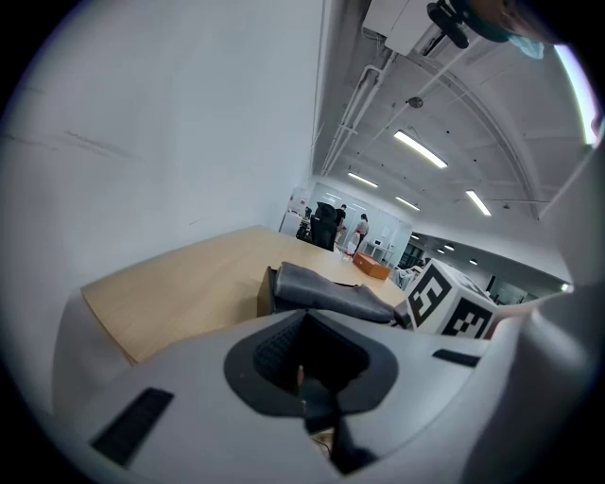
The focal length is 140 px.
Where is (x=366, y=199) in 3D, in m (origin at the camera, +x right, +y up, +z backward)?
(2.086, 1.404, -4.387)

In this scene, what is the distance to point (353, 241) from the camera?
3.128ft

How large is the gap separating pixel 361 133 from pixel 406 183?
2.434 meters

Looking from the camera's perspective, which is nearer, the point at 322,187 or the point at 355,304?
the point at 355,304

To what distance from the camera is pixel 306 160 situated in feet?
7.459

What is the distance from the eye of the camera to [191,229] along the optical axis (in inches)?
15.02

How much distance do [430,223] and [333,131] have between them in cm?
451.5

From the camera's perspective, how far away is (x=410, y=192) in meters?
4.086

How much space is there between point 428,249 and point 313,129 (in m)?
5.505

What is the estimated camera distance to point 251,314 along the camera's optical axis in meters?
0.244

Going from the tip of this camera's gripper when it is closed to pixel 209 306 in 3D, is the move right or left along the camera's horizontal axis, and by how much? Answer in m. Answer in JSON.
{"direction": "left", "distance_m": 0.177}

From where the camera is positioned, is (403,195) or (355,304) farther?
(403,195)

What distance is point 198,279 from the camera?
0.883 feet

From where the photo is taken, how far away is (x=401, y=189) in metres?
4.125

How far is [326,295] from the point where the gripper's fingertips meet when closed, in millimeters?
136

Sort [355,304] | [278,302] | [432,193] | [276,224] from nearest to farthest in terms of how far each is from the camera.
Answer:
[278,302] → [355,304] → [276,224] → [432,193]

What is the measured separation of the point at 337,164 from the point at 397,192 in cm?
222.1

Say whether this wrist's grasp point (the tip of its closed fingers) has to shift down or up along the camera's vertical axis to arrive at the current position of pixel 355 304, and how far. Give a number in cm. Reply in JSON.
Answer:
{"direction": "down", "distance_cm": 6.4}

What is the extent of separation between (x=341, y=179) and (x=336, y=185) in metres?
0.294

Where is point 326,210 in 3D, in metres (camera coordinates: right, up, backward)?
(0.254, 0.347, -1.512)

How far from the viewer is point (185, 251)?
1.120 feet

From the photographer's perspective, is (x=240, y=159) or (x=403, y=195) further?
(x=403, y=195)

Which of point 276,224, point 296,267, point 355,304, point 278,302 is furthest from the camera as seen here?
point 276,224

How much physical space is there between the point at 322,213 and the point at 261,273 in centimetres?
124.4

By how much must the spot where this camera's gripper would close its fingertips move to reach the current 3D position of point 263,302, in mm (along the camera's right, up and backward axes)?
(-76, -50, -118)

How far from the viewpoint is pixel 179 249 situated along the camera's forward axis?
34.0 cm

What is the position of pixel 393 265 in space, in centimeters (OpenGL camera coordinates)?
(313.4, -79.5, -442.8)
